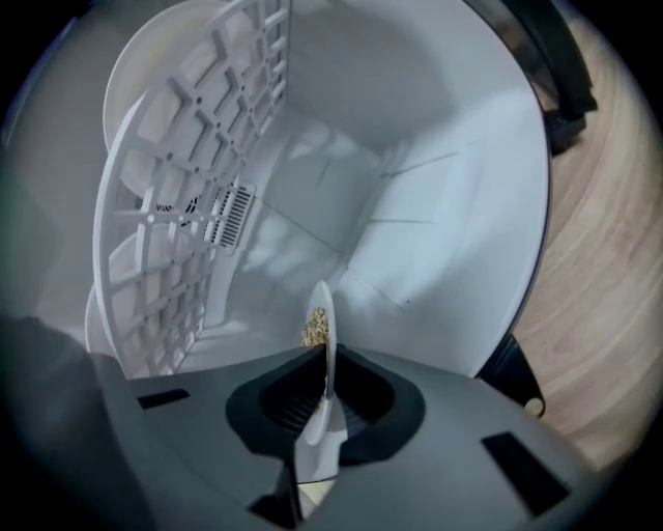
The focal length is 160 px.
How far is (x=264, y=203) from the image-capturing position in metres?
0.192

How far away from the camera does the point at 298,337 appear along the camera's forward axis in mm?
248

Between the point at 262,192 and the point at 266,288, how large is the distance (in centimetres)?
13.6

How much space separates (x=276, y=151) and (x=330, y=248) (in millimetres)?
153

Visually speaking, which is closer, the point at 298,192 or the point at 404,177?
the point at 404,177

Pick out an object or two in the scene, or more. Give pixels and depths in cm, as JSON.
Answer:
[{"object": "open fridge", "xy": [447, 207], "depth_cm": 9.2}]

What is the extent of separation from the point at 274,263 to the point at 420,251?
0.182m

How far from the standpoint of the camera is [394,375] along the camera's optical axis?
0.063 meters

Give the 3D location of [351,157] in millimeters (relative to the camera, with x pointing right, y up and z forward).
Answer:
(29, 155, 191)

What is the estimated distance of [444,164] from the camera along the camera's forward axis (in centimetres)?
9.9

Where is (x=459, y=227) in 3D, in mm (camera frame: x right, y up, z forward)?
(81, 26, 81)

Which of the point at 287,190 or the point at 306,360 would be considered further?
the point at 287,190

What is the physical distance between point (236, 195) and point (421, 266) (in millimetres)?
225

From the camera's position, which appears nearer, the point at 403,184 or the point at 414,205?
the point at 414,205

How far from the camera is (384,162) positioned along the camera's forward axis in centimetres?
18.5

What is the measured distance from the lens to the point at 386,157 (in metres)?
0.180

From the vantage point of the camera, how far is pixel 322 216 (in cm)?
20.8

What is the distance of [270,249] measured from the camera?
0.686 feet
